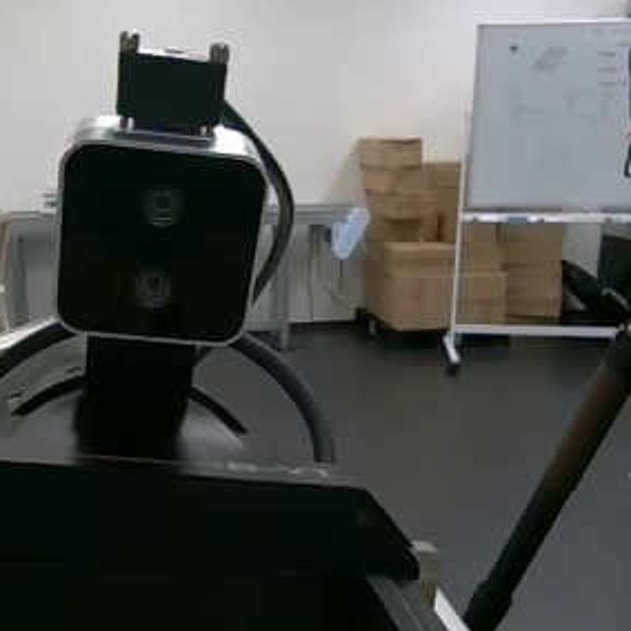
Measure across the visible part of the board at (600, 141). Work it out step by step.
Physical span ≈ 93.1 cm
Endpoints: (599, 21), (602, 207)
Span in the image = √((602 − 599)² + (207 − 21)²) = 186 px
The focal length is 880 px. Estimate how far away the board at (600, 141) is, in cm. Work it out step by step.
Depth = focal length × physical span / span in the image = 880 × 93.1 / 186 = 440.5 cm
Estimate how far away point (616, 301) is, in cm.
501.6
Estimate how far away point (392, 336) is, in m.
5.42
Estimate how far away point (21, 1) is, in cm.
501.9
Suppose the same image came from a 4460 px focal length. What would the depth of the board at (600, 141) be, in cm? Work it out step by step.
Depth = focal length × physical span / span in the image = 4460 × 93.1 / 186 = 2232.4 cm
